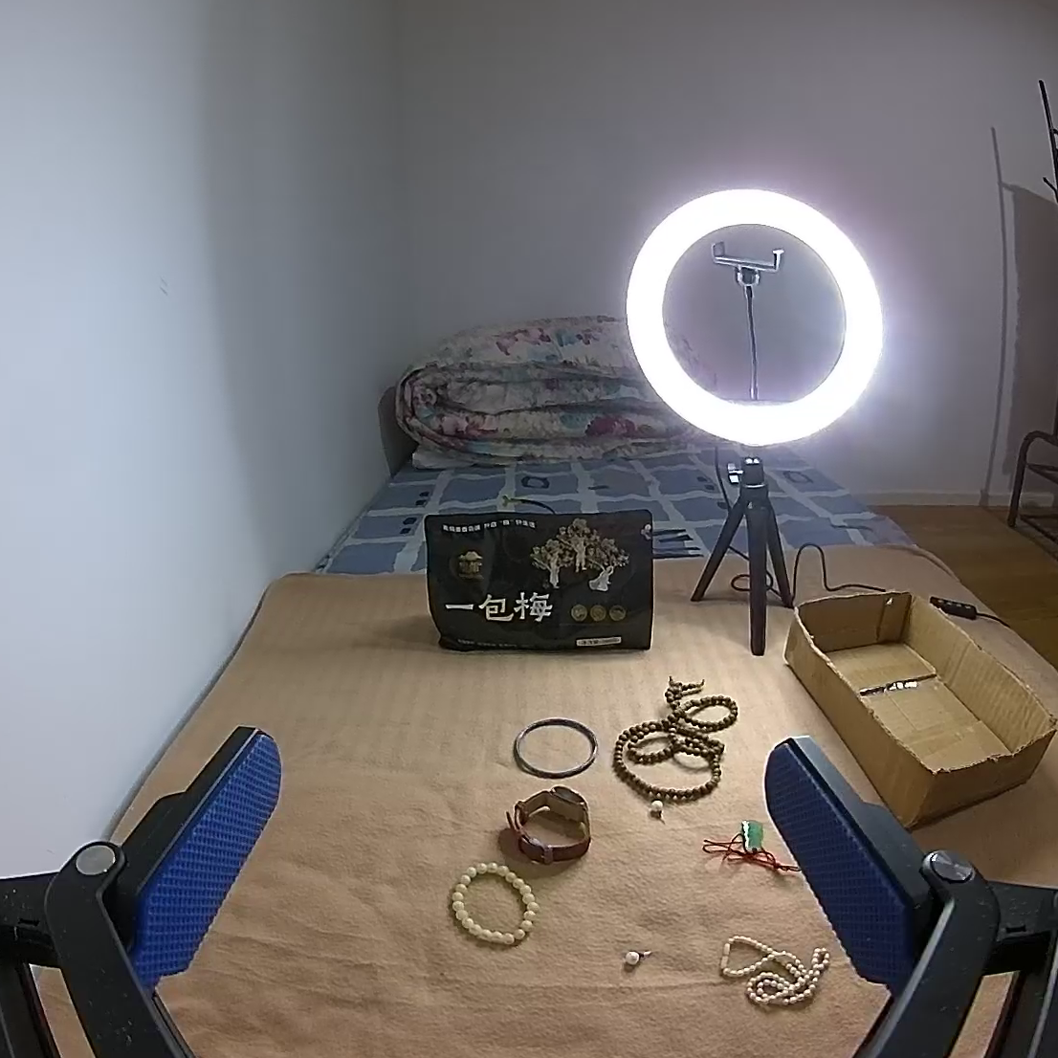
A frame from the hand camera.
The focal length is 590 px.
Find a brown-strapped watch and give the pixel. (554, 825)
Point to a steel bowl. no steel bowl in view
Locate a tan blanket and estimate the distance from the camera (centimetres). (363, 732), 51.9 centimeters
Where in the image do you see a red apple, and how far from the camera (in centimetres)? red apple not visible
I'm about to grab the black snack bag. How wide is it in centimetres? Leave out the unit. 14.7
